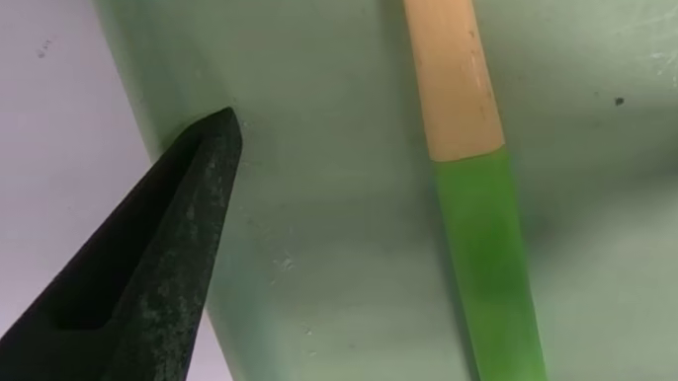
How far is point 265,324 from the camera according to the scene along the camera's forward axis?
5.88 inches

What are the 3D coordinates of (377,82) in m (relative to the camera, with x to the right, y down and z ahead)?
(0.008, -0.021, 0.123)

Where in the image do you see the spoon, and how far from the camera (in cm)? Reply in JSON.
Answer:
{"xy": [454, 92], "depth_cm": 11.0}

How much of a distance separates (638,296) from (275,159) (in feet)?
0.276

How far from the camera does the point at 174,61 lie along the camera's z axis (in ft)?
0.416

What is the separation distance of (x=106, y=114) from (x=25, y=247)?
0.126 ft

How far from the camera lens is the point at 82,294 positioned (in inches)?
3.32

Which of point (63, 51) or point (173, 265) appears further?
point (63, 51)

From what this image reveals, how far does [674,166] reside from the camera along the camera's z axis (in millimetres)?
121

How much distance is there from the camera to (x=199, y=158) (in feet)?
0.353

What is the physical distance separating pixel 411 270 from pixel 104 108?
2.82 inches

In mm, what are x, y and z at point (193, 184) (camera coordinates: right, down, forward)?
(-22, -1, 102)

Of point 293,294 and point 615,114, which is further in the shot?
point 293,294

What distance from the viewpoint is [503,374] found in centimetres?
13.4

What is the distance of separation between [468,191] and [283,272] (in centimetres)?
4.8

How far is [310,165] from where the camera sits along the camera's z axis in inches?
5.20

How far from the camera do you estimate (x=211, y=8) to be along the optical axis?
122mm
